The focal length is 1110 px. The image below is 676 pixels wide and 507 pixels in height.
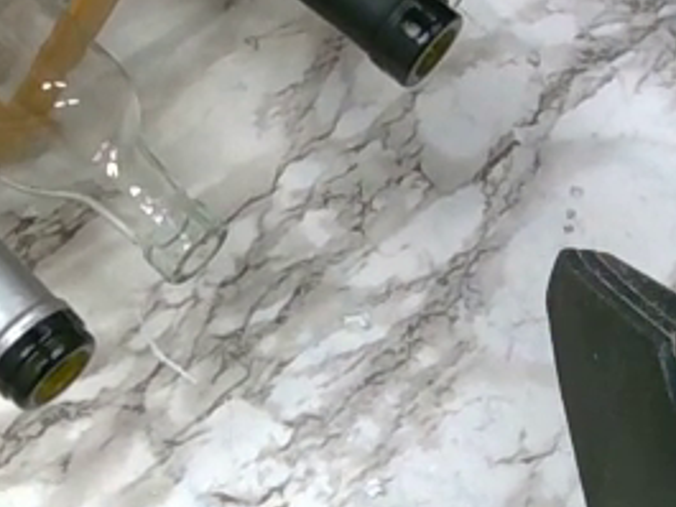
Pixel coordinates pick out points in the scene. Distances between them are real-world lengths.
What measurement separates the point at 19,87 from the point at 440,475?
23.8 centimetres

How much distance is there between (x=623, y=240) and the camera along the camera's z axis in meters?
0.503

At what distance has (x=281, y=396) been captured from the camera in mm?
458

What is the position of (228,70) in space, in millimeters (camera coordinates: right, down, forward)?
(-52, -87, 513)

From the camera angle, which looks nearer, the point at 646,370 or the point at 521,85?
the point at 646,370

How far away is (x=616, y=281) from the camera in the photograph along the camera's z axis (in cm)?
13.0

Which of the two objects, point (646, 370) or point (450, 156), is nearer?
point (646, 370)

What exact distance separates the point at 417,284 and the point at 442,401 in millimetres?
52

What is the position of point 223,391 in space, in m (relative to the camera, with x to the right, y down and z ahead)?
(-0.047, 0.055, 0.455)

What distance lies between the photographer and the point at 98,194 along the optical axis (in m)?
0.480

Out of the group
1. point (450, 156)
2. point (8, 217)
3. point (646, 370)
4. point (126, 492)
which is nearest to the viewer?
point (646, 370)

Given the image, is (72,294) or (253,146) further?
(253,146)

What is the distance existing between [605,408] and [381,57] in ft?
0.756

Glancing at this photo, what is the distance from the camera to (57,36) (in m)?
0.443

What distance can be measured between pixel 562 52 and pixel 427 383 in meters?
0.183

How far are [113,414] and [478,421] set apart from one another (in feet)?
0.484

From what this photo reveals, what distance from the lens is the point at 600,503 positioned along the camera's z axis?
136 millimetres

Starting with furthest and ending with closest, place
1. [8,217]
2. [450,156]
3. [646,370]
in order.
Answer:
1. [450,156]
2. [8,217]
3. [646,370]

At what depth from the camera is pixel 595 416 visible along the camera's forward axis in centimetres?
13.5

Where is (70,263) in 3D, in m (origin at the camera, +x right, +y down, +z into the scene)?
(-0.114, 0.004, 0.467)

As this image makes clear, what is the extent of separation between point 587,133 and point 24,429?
28.4 centimetres

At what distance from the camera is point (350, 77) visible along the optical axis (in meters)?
0.519

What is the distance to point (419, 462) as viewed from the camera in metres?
0.455
